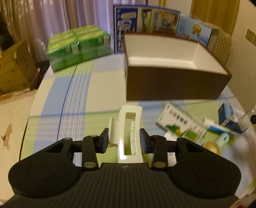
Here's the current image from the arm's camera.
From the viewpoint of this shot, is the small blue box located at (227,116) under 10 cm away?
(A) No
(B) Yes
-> (A) No
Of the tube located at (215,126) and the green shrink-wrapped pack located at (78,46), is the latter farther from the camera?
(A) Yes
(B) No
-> (A) Yes
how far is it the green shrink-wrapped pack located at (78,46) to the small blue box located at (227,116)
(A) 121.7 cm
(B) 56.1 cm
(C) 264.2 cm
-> (B) 56.1 cm
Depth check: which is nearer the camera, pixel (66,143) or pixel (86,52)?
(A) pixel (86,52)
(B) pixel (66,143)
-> (B) pixel (66,143)
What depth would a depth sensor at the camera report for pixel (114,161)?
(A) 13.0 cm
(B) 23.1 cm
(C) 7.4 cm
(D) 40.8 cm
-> (B) 23.1 cm
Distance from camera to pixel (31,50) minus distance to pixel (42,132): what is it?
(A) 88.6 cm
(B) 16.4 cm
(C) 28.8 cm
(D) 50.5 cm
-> (A) 88.6 cm
